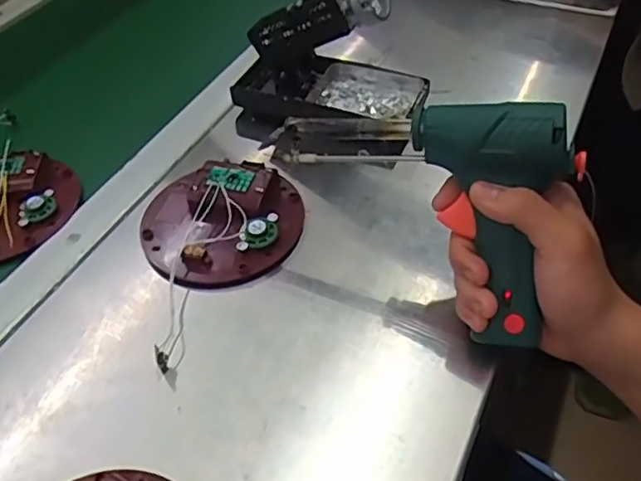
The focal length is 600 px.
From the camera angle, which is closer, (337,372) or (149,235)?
(337,372)

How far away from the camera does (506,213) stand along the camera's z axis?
0.330m

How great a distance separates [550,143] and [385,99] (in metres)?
0.245

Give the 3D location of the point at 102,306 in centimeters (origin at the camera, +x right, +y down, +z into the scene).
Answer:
(-15.2, 4.6, 41.9)

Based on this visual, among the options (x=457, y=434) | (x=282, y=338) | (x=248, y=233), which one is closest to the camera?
(x=457, y=434)

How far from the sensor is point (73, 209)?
1.588 feet

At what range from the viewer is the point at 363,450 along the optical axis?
337mm

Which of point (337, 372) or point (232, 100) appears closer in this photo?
point (337, 372)

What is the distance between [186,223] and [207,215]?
18mm

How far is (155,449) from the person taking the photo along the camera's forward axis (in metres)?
0.341

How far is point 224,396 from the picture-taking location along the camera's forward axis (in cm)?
36.7

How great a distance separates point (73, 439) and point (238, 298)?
0.135 meters

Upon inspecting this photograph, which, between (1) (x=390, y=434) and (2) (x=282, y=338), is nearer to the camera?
(1) (x=390, y=434)

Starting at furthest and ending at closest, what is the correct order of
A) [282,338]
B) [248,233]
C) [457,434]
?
[248,233]
[282,338]
[457,434]

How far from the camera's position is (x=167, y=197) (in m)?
0.482

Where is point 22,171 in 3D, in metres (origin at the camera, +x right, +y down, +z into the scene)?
(-0.245, -0.057, 0.495)

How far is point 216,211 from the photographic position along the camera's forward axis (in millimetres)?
462

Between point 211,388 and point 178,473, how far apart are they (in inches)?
2.19

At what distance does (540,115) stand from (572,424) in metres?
0.575

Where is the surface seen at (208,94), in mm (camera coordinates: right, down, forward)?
(-102, -134, 552)

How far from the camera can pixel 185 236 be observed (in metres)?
0.449

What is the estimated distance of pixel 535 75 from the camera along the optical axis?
0.575 meters

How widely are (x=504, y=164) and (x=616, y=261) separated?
2.317ft
